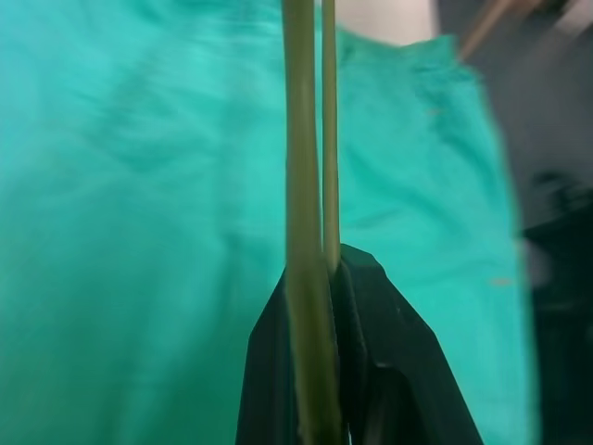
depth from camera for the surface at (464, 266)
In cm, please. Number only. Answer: 18.7
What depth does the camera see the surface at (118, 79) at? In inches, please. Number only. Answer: 7.1
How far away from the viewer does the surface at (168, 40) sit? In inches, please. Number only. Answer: 8.1
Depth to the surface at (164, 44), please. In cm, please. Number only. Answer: 20.3
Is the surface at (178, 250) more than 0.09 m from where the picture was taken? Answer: yes
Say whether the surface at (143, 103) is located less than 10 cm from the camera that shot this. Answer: no
